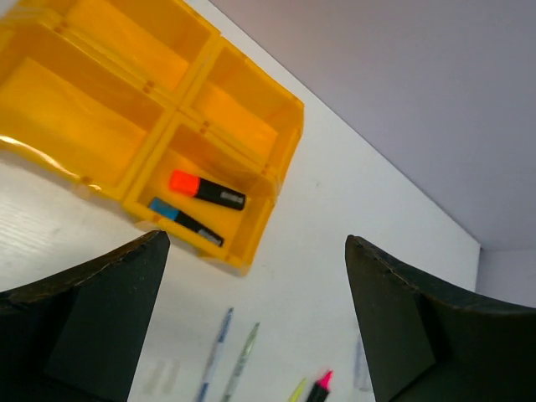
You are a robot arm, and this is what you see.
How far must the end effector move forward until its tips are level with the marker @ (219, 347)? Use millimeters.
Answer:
42 mm in the pointing direction.
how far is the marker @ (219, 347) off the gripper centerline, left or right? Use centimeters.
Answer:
From here, 5.7 cm to the left.
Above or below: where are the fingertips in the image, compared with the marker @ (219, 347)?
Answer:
In the image, the fingertips are above the marker @ (219, 347).
